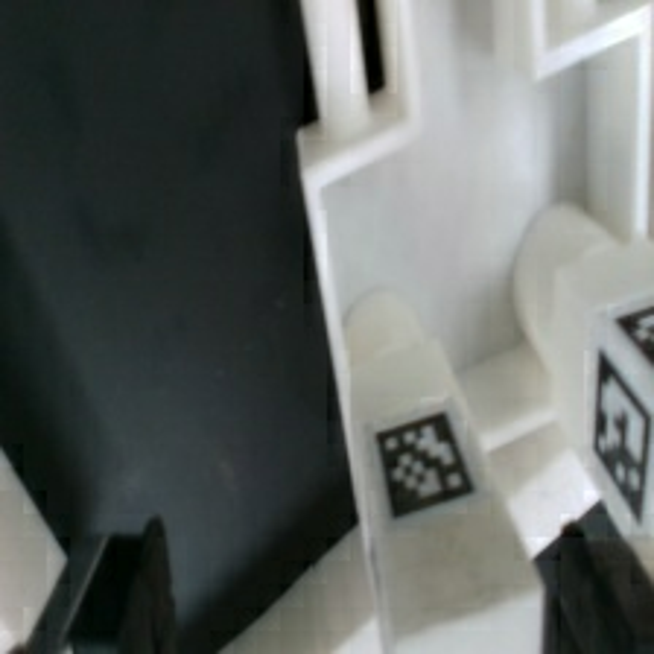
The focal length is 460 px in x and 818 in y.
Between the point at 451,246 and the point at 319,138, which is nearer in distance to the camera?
the point at 319,138

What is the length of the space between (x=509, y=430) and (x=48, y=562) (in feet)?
0.576

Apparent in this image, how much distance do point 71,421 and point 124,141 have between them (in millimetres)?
65

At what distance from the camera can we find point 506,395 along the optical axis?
166 millimetres

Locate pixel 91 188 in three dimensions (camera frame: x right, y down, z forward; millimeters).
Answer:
(-79, -25, 152)

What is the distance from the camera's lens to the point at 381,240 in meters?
0.165

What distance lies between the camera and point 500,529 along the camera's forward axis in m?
0.101

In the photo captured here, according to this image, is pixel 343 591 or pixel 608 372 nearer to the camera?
pixel 608 372

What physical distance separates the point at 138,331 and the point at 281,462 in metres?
0.061

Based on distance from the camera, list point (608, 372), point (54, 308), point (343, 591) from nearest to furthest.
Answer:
point (608, 372), point (54, 308), point (343, 591)

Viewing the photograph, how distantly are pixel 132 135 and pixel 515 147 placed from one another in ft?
0.425

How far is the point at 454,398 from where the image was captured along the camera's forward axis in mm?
129

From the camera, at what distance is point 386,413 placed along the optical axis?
0.428 feet

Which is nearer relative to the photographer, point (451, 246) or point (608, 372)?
point (608, 372)

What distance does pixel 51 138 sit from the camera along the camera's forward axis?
14.7 centimetres

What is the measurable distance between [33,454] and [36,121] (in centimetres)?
7.2

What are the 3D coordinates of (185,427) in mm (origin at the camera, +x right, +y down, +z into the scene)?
(-56, 23, 177)

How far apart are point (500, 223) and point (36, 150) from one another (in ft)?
0.518

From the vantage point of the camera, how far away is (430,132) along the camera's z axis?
0.519ft

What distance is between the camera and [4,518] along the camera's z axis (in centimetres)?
16.8

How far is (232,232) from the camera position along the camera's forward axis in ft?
0.527

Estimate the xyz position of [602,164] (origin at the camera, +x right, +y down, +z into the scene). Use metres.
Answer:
(0.093, -0.030, 0.160)

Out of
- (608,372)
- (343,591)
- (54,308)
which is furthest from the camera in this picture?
(343,591)
